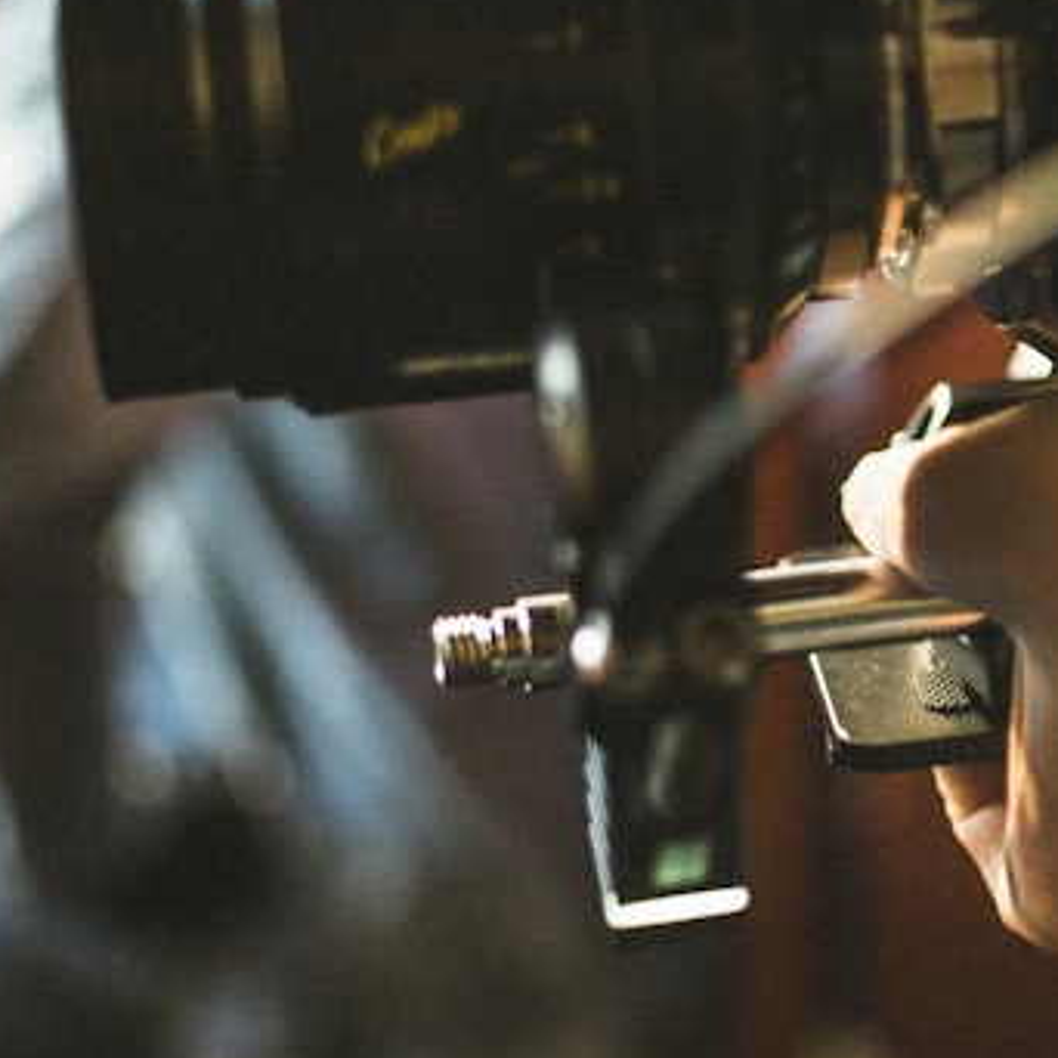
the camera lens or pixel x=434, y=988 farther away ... pixel x=434, y=988
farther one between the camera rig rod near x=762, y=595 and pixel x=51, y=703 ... pixel x=51, y=703
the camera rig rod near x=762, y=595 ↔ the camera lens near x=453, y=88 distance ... 10.8 cm
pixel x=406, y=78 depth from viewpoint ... 67.6 cm
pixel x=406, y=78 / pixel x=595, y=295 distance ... 5.1 cm
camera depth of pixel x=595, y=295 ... 68.5 cm
